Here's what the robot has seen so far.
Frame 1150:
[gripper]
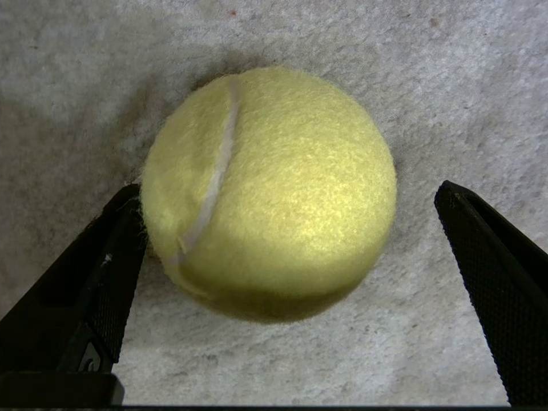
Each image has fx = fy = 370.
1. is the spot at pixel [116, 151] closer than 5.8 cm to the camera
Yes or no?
no
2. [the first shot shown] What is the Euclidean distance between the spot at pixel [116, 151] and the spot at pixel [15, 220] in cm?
5
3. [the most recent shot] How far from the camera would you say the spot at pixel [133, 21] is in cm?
13
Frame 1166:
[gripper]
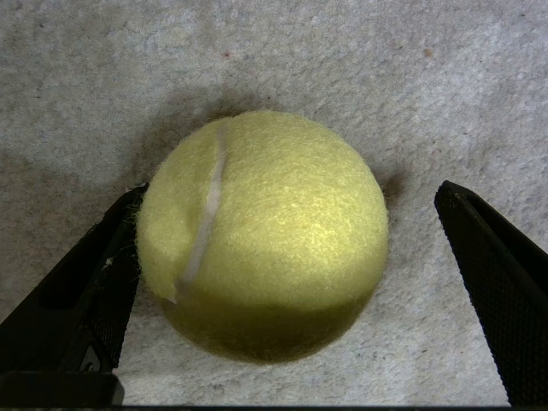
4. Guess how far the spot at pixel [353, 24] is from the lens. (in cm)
14
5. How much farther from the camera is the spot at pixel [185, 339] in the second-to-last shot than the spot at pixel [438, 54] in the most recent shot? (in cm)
4
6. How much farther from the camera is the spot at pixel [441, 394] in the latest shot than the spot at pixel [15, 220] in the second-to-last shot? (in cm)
10
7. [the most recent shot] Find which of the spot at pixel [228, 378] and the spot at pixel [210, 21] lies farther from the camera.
spot at pixel [228, 378]
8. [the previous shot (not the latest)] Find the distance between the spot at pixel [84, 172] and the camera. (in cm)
14
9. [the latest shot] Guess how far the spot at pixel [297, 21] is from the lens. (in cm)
13
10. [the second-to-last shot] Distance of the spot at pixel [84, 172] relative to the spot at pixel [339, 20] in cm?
12
